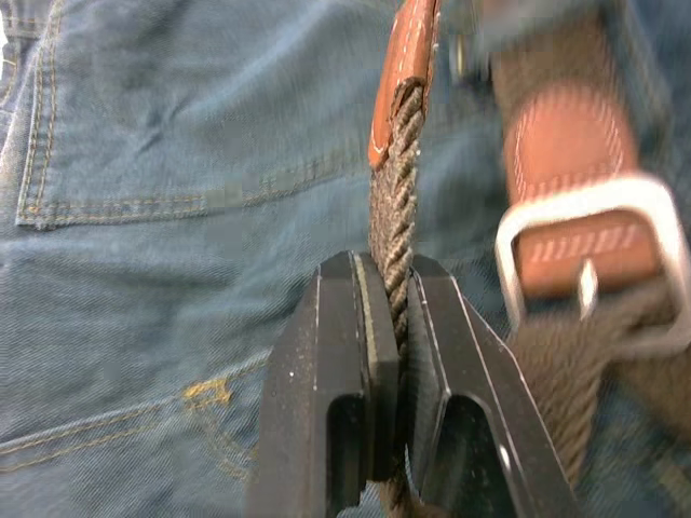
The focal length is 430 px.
**Question:** Give me the range from the camera to the buckle at pixel (x=588, y=243). Give it in m.
**Answer:** 0.106

**Question:** If I'm looking through this camera, how far away is pixel (x=293, y=339)? Give it in m.
**Answer:** 0.066

**Question:** Where along the depth axis is pixel (x=468, y=85), counting from the camera? Give it in m.
**Answer:** 0.157

**Question:** distance camera pixel (x=266, y=268)
Give it in m.
**Answer:** 0.170

**Question:** Find the distance between pixel (x=224, y=355) and the camera. Give it in m.
**Answer:** 0.161

**Question:** Checking: how far is pixel (x=109, y=430) from the buckle at pixel (x=588, y=243)? Give it in m.
**Answer:** 0.172

**Question:** In three-dimensional space, how far apart are pixel (x=224, y=355) and pixel (x=40, y=436)? Give it in m.
**Answer:** 0.073

**Question:** distance camera pixel (x=40, y=436)
Give it in m.
**Answer:** 0.155

